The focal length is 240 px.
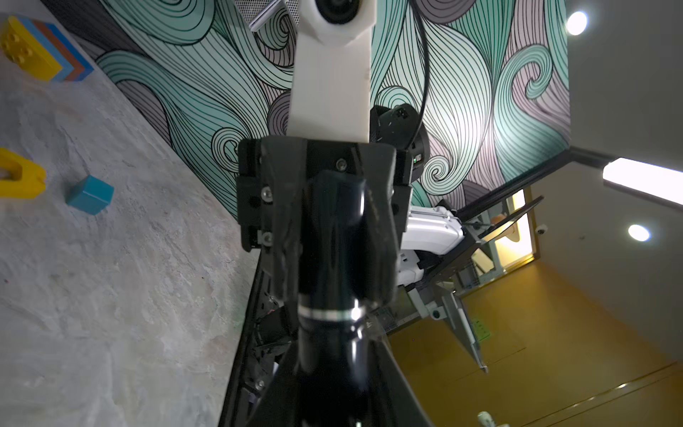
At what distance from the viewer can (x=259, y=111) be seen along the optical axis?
0.580m

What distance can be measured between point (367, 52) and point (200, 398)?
411 millimetres

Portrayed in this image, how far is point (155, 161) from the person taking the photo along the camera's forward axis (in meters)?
0.452

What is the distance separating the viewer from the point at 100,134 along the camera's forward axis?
0.372 metres

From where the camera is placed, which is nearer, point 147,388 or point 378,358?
point 378,358

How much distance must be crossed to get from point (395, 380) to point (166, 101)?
0.682 metres

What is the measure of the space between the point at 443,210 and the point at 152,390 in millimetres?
442

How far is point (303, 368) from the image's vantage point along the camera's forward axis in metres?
0.068

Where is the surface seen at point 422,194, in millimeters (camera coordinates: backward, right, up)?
(-721, 255, 64)

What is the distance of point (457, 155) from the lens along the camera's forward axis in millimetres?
677

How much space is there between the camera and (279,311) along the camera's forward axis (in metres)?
0.459

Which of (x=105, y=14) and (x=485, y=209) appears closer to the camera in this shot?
(x=105, y=14)

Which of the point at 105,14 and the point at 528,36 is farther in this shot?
the point at 528,36

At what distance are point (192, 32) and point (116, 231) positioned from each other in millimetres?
412

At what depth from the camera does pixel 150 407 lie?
0.863 ft

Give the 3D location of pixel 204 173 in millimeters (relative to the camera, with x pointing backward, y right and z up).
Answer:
(-621, -344, 108)

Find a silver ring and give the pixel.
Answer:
[330, 314]

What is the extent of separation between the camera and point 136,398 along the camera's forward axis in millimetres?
255
